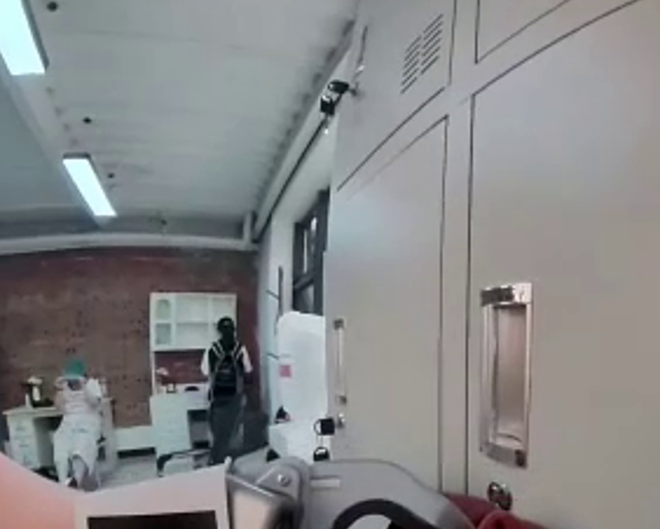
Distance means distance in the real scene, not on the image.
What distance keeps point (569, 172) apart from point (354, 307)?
0.28 metres

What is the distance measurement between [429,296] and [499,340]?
0.08 meters

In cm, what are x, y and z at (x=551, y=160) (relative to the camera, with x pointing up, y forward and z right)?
(6.3, 16.9, 10.8)

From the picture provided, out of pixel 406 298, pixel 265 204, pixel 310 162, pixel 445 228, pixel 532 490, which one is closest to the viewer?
pixel 532 490

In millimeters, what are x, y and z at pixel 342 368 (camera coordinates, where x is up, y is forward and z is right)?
(-123, 432, 11)

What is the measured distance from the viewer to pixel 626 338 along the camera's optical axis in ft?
0.36

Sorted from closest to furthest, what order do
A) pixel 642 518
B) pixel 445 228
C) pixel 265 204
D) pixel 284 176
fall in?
pixel 642 518, pixel 445 228, pixel 284 176, pixel 265 204

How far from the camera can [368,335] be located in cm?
36.4

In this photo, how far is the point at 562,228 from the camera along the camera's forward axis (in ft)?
0.50

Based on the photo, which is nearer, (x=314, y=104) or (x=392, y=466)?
(x=392, y=466)

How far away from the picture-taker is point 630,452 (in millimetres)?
93

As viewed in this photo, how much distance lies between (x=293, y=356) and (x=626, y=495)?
1533mm

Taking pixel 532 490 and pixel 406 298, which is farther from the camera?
pixel 406 298

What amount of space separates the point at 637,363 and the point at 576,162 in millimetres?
105

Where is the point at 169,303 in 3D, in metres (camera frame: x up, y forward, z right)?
(-0.355, 4.356, -1.845)

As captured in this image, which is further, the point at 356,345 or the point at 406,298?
the point at 356,345

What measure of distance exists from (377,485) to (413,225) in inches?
8.20

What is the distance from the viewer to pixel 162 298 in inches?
171.06

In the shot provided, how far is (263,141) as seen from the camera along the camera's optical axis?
3.14 metres

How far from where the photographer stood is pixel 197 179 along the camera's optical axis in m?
3.72

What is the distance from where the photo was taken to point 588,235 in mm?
138

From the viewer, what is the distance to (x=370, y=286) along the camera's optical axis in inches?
14.59

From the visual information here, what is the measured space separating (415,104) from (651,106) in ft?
0.77
